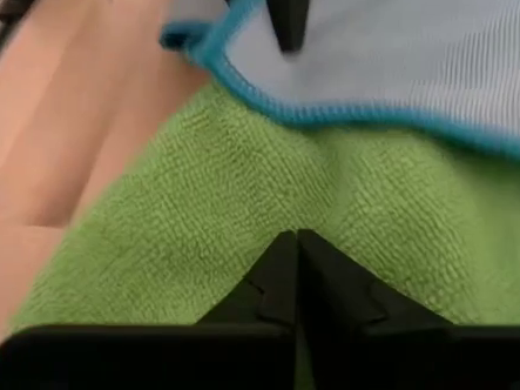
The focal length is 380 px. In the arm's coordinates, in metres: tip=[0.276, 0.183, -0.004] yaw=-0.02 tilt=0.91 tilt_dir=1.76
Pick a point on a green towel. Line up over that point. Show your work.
Green towel: pixel (494, 237)
Where the gripper would land: (298, 253)
Offset right in the image ≈ 0.052 m
Offset up in the image ≈ -0.001 m
Image right, in the arm's axes = (cos(yaw), sin(yaw)) = (cos(-0.02), sin(-0.02)) = (1.000, -0.020)
Image up, in the arm's axes = (-sin(yaw), cos(yaw)) = (0.020, 1.000)
Move = offset right * image right + offset up * image up = 0.052 * (1.000, -0.020) + (-0.001) * (0.020, 1.000) = (0.052, -0.002) m
Goal = tip + move = (0.276, 0.183) + (0.052, -0.002) = (0.328, 0.181) m
Length of the move = sqrt(0.052^2 + (-0.002)^2) = 0.052 m
Lined up to begin with (within 0.02 m)? 0.052 >= 0.02, so no
